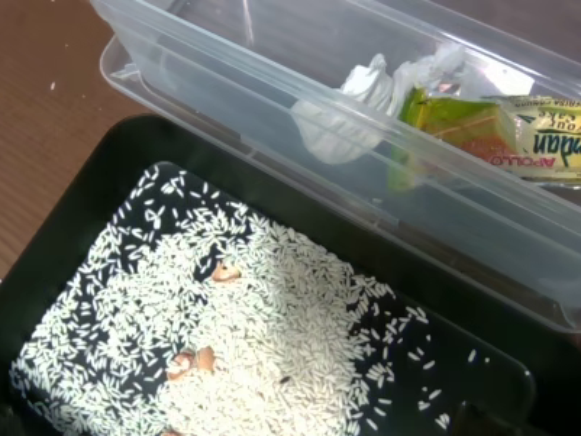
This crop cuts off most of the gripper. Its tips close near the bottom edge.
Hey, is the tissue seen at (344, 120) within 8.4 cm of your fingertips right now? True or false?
false

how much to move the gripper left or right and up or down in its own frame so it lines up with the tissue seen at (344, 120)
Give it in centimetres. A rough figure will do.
To line the gripper up with the tissue seen at (344, 120) in its own frame, it should move 5 cm to the right and 4 cm up.

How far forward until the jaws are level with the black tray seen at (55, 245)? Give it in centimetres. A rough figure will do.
Estimated 17 cm.

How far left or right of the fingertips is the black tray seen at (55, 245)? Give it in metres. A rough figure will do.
0.10 m to the left to line up with the black tray seen at (55, 245).

